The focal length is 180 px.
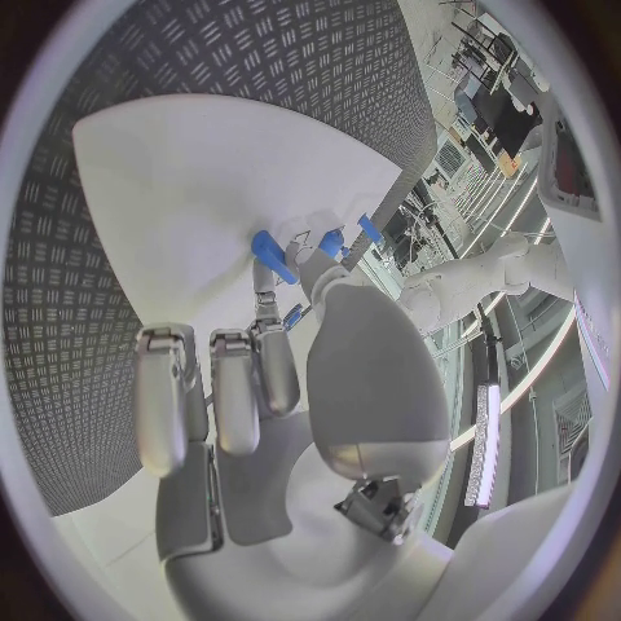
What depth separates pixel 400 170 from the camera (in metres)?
0.246

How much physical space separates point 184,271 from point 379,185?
0.854 feet

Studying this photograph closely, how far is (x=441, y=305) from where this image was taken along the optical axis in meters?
0.306

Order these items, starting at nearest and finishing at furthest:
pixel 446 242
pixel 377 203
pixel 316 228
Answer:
pixel 316 228
pixel 377 203
pixel 446 242

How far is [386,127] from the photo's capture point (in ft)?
0.403

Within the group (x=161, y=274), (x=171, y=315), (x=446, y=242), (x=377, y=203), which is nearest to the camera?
(x=161, y=274)

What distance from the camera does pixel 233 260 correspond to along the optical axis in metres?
0.113

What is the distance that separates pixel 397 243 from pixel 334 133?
167.0 centimetres

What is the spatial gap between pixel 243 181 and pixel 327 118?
0.061 m

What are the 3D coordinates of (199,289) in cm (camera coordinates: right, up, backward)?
(-7.0, 1.1, -10.5)

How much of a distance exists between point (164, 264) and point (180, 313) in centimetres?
4.3

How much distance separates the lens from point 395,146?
17.0 cm

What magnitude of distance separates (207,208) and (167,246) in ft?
0.079

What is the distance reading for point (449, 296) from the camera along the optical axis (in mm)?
300

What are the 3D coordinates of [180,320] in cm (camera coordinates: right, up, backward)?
(-8.9, -0.6, -10.8)

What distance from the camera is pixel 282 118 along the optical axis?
0.064 meters

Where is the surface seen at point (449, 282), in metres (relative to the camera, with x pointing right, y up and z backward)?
(0.318, 0.047, -0.302)

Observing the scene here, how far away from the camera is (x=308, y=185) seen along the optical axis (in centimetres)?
11.5

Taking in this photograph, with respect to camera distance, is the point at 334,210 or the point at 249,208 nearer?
the point at 249,208

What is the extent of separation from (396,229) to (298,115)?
169.0 centimetres

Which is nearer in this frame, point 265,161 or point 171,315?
point 265,161

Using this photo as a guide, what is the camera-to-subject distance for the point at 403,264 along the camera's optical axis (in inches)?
59.00

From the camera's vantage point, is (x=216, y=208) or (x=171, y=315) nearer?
(x=216, y=208)
